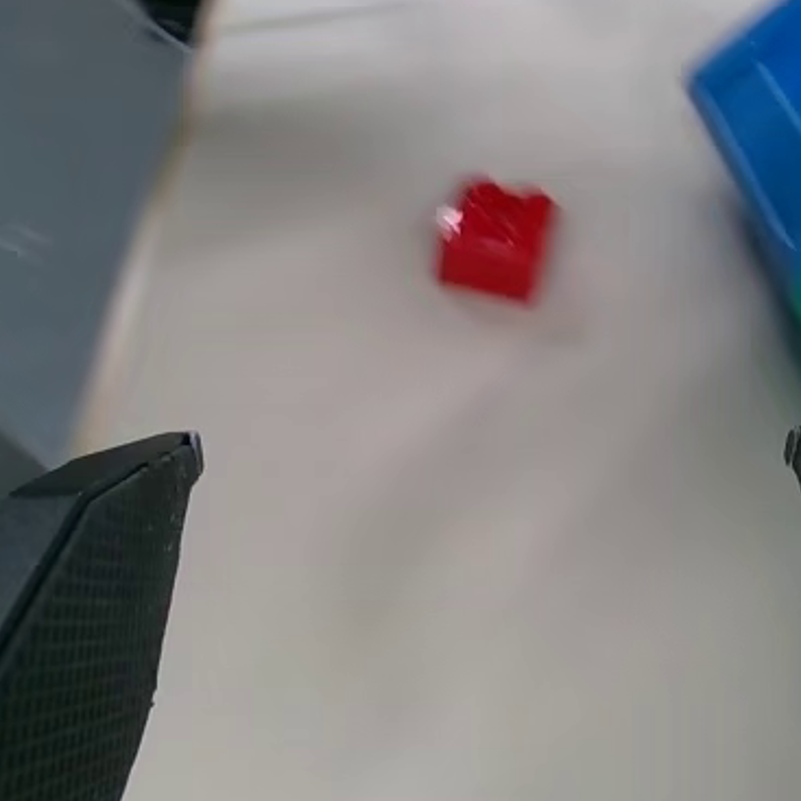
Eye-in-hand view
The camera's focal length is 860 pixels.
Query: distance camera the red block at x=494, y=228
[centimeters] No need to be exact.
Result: Roughly 27 centimeters from the viewpoint.
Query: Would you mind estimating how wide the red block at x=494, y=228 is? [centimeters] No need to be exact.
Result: Somewhere near 3 centimeters.
